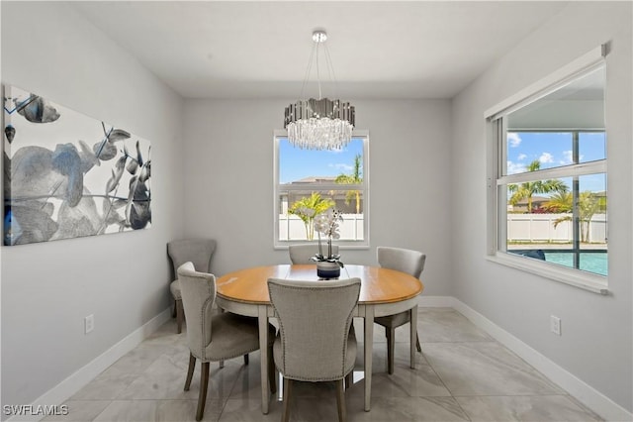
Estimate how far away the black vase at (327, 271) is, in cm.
249.2
